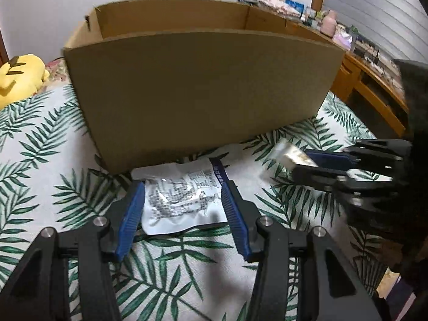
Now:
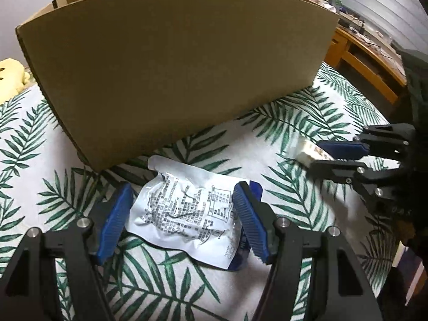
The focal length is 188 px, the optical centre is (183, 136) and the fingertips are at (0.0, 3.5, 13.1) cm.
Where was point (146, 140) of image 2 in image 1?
[159, 153]
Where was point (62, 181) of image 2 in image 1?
[78, 179]
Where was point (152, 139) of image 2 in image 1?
[162, 153]
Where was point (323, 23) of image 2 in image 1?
[329, 62]
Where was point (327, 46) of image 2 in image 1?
[331, 82]
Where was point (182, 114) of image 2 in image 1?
[193, 135]
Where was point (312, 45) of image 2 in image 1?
[317, 80]
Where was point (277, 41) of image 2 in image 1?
[284, 78]
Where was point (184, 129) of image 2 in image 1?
[192, 148]
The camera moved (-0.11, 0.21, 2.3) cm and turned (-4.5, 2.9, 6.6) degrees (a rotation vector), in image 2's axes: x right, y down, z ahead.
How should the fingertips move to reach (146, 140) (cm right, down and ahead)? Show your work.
Match in image 1: (159, 153)
Lens distortion: small
With the camera's turn undone = (159, 153) rotated by (4.5, -2.9, -6.6) degrees = (151, 141)
Parallax in x = 151 - 146 = 5 px, too small to triangulate
Depth by eye ≈ 13.5 cm
Right of the camera = (x - centre x) * depth / focal length = (146 - 183) * 13.5 / 188 = -2.7 cm
Down from the camera = (y - centre y) * depth / focal length = (140 - 136) * 13.5 / 188 = 0.3 cm
From the fingertips = (right, down, depth) - fingertips = (-2.7, 0.3, 13.5) - (0.0, 3.5, 13.1) = (-2.7, -3.2, 0.4) cm
Between the fingers? no
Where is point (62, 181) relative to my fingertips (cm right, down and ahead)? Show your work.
Match in image 1: (78, 179)
Lens distortion: too large to triangulate
Depth by eye ≈ 12.8 cm
Right of the camera ≈ -10.0 cm
Down from the camera ≈ 3.8 cm
From the fingertips = (right, down, depth) - fingertips = (-10.0, 3.8, 12.8) - (0.0, 3.5, 13.1) = (-10.0, 0.3, -0.3) cm
Between the fingers? no
